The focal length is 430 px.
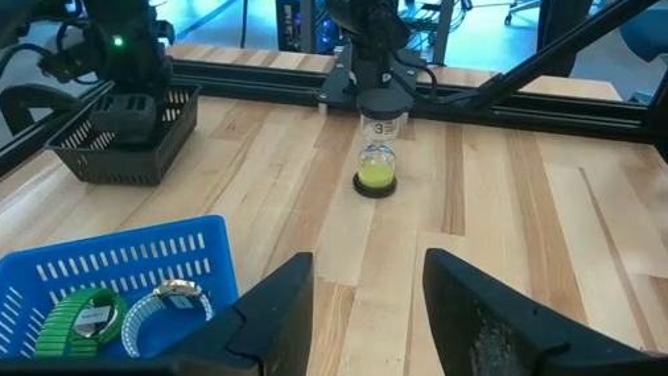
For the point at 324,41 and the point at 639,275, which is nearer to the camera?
the point at 639,275

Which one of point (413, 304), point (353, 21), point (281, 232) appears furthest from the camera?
point (353, 21)

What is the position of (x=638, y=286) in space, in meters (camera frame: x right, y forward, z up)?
(0.249, 0.346, -0.081)

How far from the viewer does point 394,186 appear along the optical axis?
0.44 metres

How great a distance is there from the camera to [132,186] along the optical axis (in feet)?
1.47

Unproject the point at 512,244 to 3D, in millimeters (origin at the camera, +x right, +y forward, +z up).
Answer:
(162, 385, -51)

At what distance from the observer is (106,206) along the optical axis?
0.42 metres

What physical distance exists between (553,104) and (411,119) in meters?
0.19

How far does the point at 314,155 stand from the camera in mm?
498

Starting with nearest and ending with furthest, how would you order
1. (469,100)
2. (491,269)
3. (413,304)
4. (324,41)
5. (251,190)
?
(413,304)
(491,269)
(251,190)
(469,100)
(324,41)

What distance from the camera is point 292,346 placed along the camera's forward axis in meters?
0.07

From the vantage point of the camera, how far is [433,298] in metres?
0.10

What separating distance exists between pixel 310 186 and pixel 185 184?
0.436 feet

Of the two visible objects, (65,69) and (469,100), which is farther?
(469,100)

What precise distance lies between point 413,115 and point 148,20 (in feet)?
1.08

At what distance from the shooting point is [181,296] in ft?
0.99

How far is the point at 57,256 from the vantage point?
11.82 inches

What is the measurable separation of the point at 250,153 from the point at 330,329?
0.830ft

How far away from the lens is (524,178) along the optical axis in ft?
1.52

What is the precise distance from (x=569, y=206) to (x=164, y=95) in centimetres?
43.5

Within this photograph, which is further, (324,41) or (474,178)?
(324,41)

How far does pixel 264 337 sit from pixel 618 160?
0.55 meters

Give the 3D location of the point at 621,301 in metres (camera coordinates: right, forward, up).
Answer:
(0.228, 0.335, -0.090)
